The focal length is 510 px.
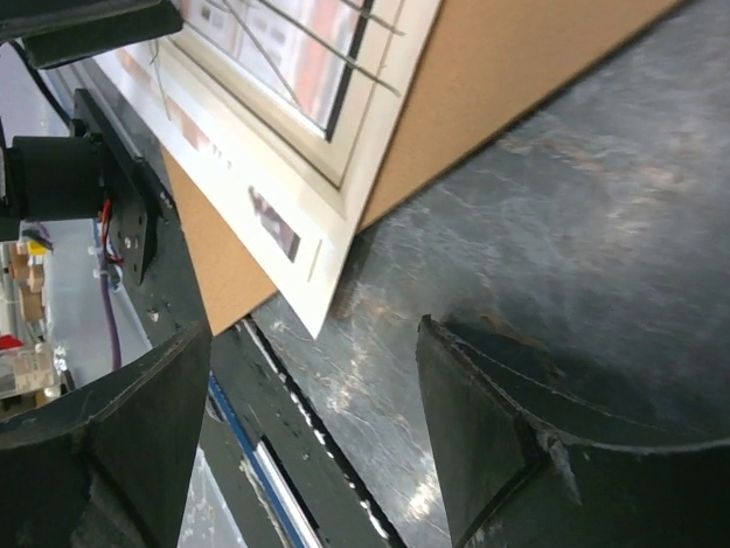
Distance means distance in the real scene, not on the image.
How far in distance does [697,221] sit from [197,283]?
239 millimetres

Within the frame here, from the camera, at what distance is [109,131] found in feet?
1.19

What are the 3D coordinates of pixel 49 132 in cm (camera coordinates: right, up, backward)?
(-37.3, 16.7, -56.2)

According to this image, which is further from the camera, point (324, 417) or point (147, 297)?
point (147, 297)

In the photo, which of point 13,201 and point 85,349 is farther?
point 85,349

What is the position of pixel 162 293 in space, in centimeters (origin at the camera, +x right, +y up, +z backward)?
(-13.5, -1.3, -32.7)

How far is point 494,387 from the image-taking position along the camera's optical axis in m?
0.10

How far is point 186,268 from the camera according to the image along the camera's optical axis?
0.953 ft

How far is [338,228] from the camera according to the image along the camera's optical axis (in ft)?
0.57

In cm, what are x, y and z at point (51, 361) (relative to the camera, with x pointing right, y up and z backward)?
(-47.0, -13.2, -71.4)

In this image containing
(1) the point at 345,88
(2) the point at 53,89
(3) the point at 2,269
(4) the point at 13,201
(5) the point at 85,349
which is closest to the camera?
(1) the point at 345,88

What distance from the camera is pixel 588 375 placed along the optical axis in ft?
0.39

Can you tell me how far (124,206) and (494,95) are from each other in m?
0.30

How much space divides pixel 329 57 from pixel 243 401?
175 millimetres

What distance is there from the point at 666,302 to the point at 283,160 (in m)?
0.14

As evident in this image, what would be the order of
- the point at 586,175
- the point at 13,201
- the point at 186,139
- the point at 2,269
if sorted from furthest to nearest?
the point at 2,269 → the point at 13,201 → the point at 186,139 → the point at 586,175

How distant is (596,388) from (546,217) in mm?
40

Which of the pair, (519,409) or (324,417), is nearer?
(519,409)

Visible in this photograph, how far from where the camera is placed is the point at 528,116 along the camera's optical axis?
0.12 m

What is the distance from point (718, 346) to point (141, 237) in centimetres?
31.2

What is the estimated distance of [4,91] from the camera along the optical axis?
0.56m

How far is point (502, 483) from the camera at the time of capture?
8.3 cm

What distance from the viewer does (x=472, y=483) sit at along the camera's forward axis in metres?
0.10
